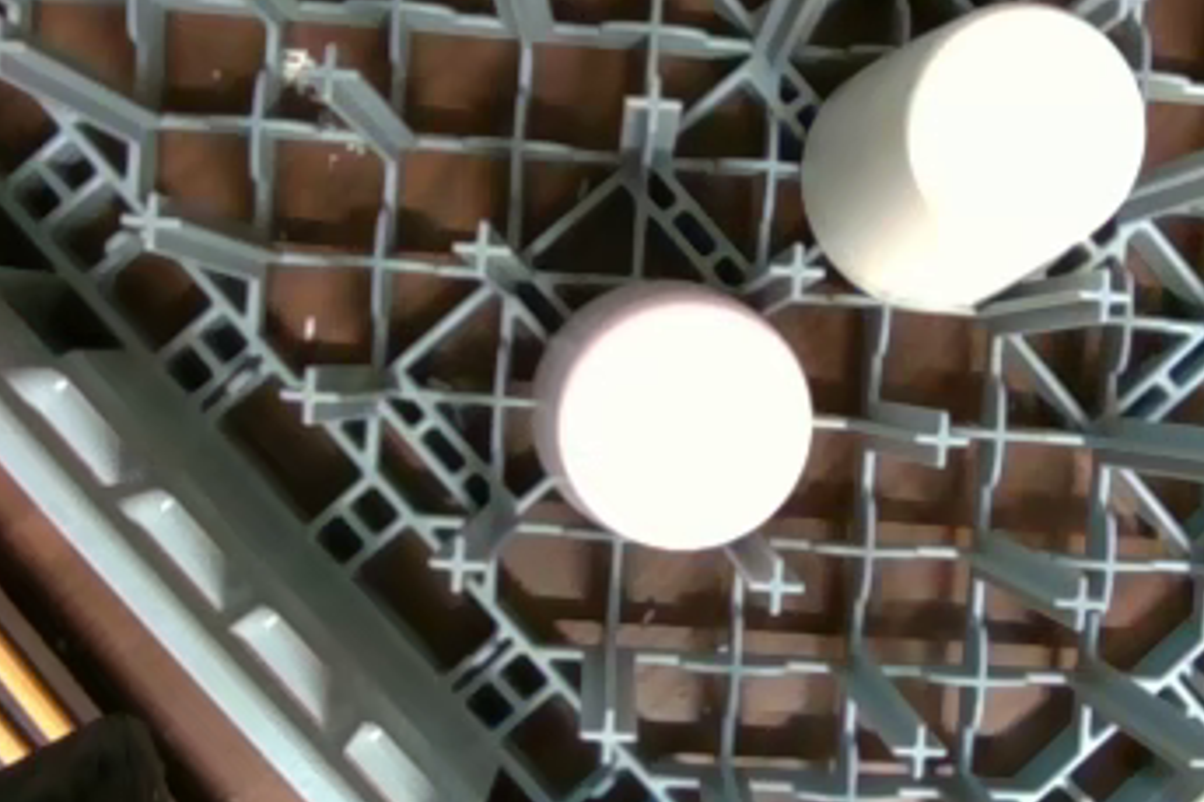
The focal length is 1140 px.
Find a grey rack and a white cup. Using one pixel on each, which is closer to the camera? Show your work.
Grey rack: pixel (57, 117), depth: about 33.1 cm
White cup: pixel (974, 141), depth: about 25.7 cm
Compare the depths: 25.7 < 33.1
Closer to the camera: white cup
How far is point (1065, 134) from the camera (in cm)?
25.9
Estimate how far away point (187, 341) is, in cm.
33.5
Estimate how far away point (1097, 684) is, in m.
0.355
